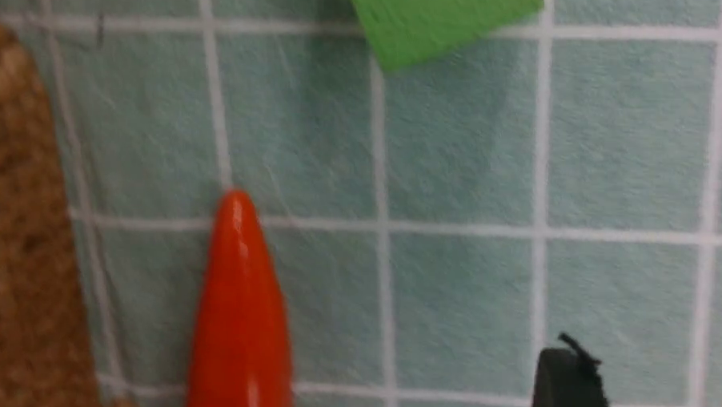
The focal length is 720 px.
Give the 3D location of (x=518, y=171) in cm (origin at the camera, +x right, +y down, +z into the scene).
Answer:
(3.9, -0.8, 18.0)

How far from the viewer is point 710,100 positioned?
0.554 ft

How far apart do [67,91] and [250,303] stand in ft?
0.240

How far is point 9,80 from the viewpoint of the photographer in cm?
17.6

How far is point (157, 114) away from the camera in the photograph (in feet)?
0.624

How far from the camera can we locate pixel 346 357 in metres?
0.201

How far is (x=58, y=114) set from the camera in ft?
0.636

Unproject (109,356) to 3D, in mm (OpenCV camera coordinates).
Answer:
(-73, 45, 213)

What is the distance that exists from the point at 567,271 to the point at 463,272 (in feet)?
0.086

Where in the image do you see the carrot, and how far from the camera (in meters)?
(238, 340), 0.184 meters

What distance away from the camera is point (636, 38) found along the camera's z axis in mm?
168

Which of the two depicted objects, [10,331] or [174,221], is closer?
[10,331]

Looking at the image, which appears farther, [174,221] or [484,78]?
[174,221]

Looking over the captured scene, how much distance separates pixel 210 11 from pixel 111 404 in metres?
0.119

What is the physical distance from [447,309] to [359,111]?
58 mm

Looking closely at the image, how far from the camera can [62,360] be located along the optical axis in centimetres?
19.8

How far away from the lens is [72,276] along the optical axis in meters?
0.203
